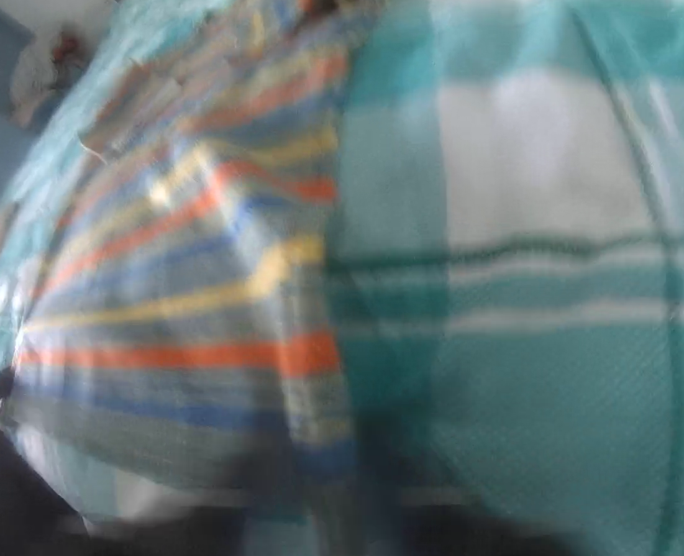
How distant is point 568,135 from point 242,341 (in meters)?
0.143

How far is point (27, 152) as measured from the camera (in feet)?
4.857

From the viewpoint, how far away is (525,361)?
0.094 meters

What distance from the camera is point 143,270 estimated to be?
0.625 ft

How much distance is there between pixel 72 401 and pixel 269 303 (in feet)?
0.531

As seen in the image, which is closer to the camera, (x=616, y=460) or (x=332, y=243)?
(x=616, y=460)

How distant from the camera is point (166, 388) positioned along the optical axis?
0.151 metres

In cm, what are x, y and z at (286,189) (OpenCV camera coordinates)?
(-2.2, -3.7, 15.4)

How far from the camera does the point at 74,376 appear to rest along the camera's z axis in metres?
0.190

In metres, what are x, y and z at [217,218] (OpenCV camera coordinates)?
(-0.057, -0.029, 0.171)

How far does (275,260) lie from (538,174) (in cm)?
9.6

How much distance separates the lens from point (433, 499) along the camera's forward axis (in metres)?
0.093

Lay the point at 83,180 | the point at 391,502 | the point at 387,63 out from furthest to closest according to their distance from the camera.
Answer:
the point at 83,180
the point at 387,63
the point at 391,502

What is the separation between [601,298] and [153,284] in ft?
0.632

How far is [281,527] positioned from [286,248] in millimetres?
99

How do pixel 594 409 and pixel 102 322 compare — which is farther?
pixel 102 322

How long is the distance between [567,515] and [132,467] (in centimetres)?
18.2

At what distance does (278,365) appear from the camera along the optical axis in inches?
5.09

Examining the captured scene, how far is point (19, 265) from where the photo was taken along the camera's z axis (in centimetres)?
39.7

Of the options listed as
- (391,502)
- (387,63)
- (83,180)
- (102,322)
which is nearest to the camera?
(391,502)

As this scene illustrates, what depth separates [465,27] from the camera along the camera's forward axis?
15.7 cm

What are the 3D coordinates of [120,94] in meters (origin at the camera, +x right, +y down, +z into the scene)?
(-0.269, -0.242, 0.381)
